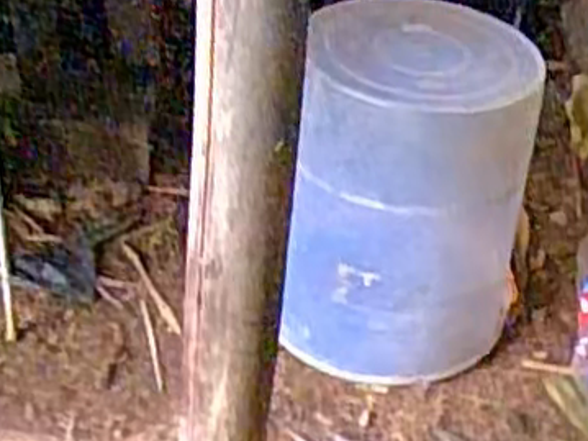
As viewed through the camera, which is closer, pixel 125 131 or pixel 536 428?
pixel 536 428

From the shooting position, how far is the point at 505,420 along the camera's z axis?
1179mm

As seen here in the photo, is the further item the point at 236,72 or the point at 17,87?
the point at 17,87

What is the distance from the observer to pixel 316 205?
44.22 inches

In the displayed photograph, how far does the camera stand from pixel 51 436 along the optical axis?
1136 millimetres

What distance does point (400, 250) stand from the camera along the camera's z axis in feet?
3.69

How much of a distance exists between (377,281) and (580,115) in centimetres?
39.7

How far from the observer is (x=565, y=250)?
1447mm

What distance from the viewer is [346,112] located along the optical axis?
3.532ft

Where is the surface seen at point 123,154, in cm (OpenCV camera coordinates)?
(-23.1, -9.0, 151.7)

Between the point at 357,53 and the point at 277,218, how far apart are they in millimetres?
472

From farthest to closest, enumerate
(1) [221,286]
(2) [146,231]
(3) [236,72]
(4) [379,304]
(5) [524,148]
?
(2) [146,231] → (4) [379,304] → (5) [524,148] → (1) [221,286] → (3) [236,72]

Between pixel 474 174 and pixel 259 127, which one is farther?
pixel 474 174

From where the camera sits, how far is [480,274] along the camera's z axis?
3.778 ft

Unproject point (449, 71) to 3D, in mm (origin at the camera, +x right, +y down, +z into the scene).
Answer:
(159, -152, 1087)

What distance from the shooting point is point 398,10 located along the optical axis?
118.4 centimetres

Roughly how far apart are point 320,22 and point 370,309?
31.7 cm

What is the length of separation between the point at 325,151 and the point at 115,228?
446 millimetres

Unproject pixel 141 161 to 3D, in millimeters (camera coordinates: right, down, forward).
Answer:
(-206, -81, 1511)

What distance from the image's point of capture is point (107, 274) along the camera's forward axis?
1.41m

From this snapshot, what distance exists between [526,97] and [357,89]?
169 millimetres

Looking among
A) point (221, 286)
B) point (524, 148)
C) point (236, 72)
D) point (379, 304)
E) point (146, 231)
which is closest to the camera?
point (236, 72)

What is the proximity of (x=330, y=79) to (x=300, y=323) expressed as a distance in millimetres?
299
